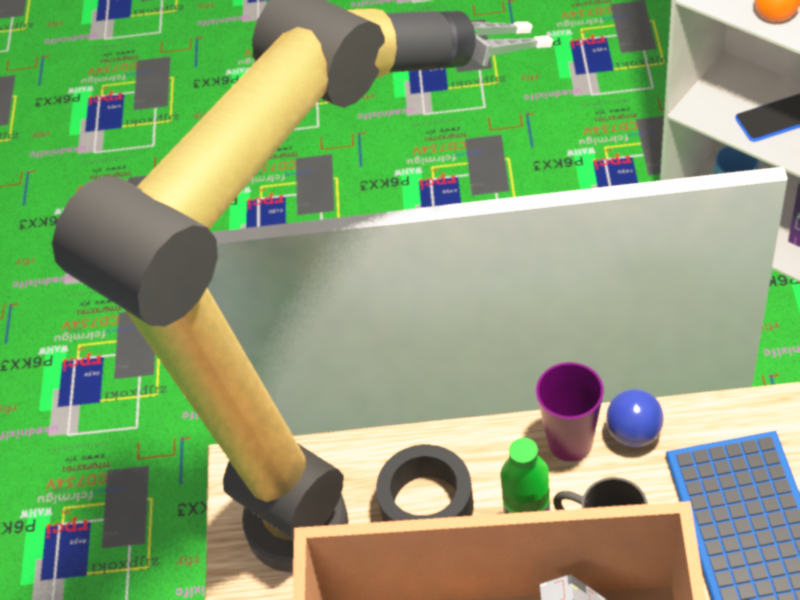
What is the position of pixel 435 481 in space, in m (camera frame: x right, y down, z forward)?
(0.041, 0.212, 1.677)

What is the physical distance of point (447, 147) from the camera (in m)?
3.004

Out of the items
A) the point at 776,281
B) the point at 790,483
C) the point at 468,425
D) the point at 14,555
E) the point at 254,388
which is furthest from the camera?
the point at 776,281

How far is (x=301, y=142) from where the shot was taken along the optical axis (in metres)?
3.055

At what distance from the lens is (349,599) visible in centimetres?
157.4

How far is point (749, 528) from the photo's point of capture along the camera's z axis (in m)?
1.582

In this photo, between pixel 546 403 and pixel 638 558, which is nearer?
pixel 638 558

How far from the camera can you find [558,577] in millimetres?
1541

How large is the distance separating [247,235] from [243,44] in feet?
5.147

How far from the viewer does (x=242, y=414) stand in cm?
136.7

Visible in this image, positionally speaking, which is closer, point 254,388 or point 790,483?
point 254,388

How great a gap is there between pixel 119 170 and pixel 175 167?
1.906m

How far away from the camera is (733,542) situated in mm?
1574

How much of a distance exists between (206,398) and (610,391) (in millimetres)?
911

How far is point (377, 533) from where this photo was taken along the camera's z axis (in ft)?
4.770

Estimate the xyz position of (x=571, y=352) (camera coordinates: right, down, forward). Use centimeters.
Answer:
(24.0, 7.3, 201.0)

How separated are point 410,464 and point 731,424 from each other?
0.379 meters

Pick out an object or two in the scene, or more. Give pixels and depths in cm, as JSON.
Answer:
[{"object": "bottle", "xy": [524, 479], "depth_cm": 151.2}]
